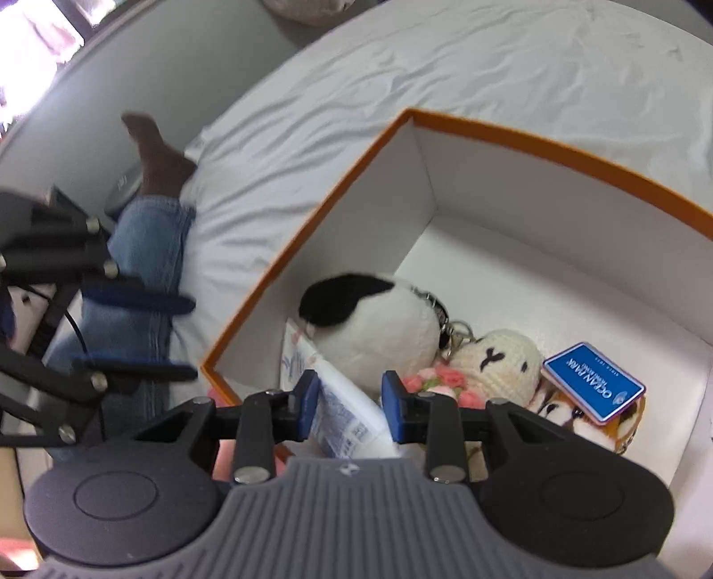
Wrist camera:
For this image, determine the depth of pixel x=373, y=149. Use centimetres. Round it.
About 20 cm.

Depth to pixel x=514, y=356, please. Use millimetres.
About 170 mm.

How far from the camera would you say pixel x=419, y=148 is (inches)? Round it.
About 9 in.

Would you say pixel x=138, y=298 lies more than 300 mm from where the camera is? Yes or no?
No.

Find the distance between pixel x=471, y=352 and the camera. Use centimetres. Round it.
About 18 cm.

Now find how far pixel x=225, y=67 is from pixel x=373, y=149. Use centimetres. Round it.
About 145 cm.

